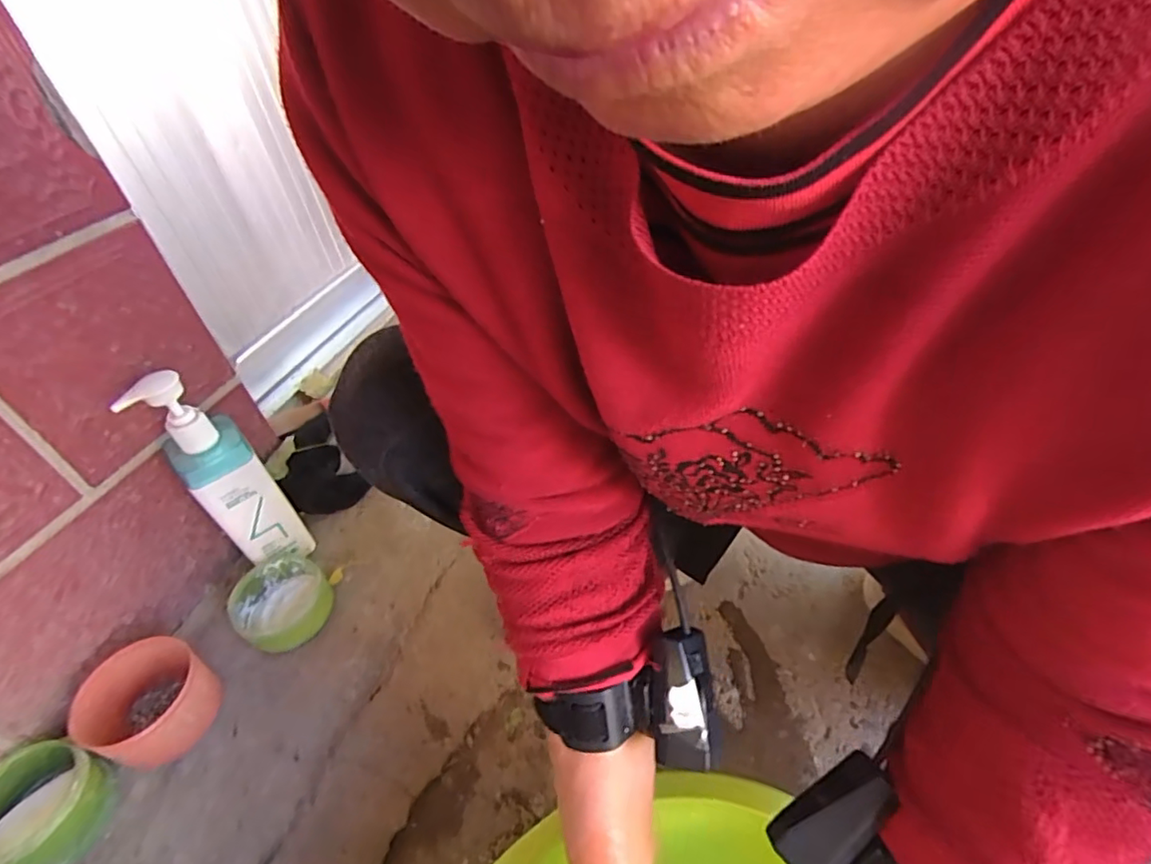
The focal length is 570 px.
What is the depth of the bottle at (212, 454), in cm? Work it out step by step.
Edges: (141, 378), (303, 555)
True size: about 27.2 cm
Size in pixels = sqrt((303 - 141)^2 + (555 - 378)^2) = 240 px
Depth = focal length * true size / size in pixels = 570 * 27.2 / 240 = 64.6 cm
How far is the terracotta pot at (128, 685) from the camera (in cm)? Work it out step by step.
Edges: (82, 749), (188, 644)
True size: about 14.8 cm
Size in pixels = sqrt((188 - 82)^2 + (749 - 644)^2) = 149 px
Depth = focal length * true size / size in pixels = 570 * 14.8 / 149 = 56.6 cm
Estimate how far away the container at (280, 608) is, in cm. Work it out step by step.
Edges: (235, 631), (325, 574)
True size: about 12.4 cm
Size in pixels = sqrt((325 - 235)^2 + (631 - 574)^2) = 107 px
Depth = focal length * true size / size in pixels = 570 * 12.4 / 107 = 66.1 cm
